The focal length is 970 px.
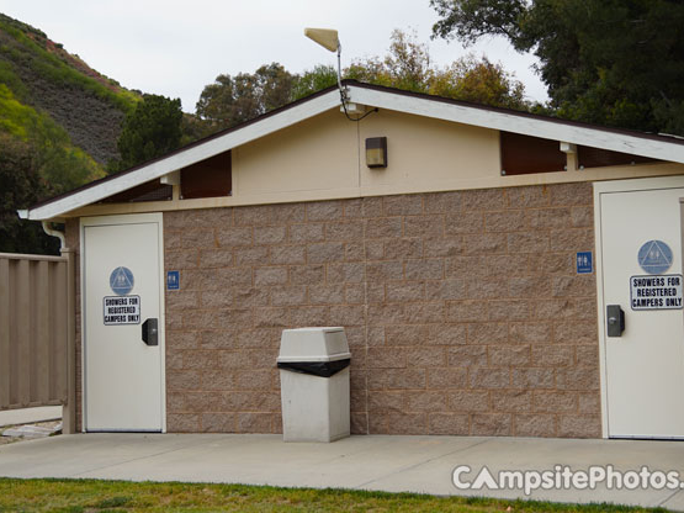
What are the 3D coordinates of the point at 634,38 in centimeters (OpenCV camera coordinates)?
(608, -453, 2007)

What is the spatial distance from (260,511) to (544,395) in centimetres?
397

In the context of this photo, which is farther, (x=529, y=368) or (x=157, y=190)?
(x=157, y=190)

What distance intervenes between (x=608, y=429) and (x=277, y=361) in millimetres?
3307

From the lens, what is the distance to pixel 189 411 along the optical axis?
10949mm

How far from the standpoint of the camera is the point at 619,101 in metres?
24.7

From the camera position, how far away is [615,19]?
19990mm

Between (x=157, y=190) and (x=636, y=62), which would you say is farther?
(x=636, y=62)

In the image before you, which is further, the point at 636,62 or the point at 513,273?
the point at 636,62

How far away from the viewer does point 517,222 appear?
31.8ft

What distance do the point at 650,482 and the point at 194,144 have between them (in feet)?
20.1

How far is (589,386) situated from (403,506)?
3.52 meters

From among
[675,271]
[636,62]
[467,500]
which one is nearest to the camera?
[467,500]

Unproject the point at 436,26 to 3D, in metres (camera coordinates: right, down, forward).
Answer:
(3.66, -8.85, 37.37)

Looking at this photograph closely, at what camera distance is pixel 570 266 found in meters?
9.43

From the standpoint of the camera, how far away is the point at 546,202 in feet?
31.4

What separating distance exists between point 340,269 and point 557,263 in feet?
7.61

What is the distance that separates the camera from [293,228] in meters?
10.6

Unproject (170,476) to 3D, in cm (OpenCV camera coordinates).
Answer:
(-140, 180, 800)

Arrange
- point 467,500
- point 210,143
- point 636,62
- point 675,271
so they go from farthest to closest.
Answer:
point 636,62 → point 210,143 → point 675,271 → point 467,500

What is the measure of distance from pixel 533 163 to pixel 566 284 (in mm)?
1258

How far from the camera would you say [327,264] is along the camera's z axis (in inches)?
412

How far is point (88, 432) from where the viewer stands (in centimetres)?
1136
